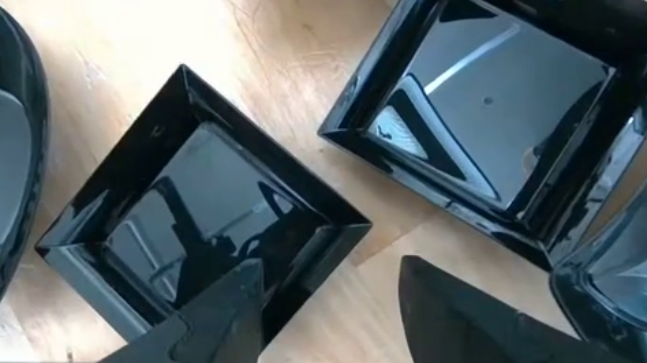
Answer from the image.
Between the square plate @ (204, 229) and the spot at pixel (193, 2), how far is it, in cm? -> 6.8 cm
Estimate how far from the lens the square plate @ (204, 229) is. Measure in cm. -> 11.9 cm
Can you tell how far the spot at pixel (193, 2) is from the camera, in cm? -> 13.0 cm
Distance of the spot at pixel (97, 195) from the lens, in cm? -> 11.2 cm
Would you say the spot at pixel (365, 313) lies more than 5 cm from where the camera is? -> yes
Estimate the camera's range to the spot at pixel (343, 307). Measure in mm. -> 117 mm
